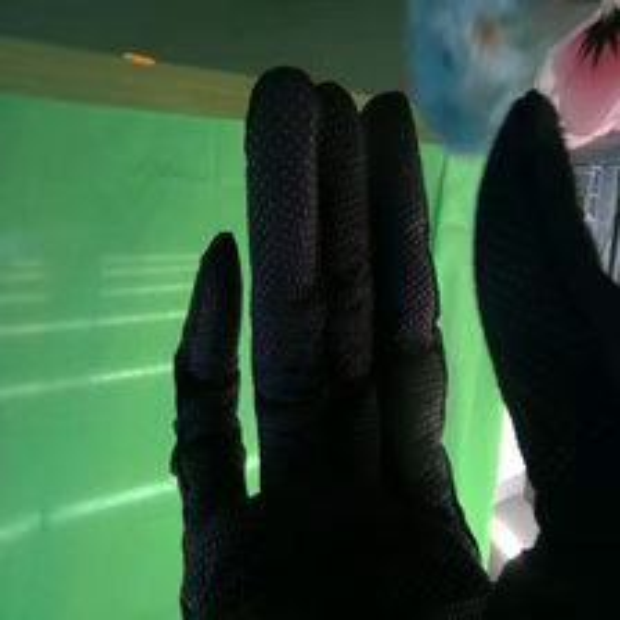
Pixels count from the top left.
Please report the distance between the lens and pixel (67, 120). About 37.1 centimeters
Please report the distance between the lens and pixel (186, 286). About 45.2 centimeters
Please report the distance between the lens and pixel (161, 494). About 46.7 centimeters
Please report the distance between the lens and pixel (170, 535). About 48.0 centimeters
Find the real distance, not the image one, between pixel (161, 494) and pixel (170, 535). About 4.3 centimeters
